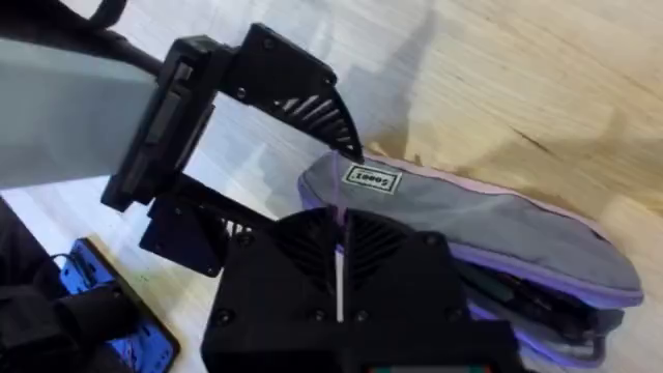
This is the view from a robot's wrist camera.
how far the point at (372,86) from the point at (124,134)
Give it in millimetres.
approximately 206 millimetres
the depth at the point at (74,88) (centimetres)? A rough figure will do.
approximately 15 centimetres
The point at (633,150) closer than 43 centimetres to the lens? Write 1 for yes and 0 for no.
1
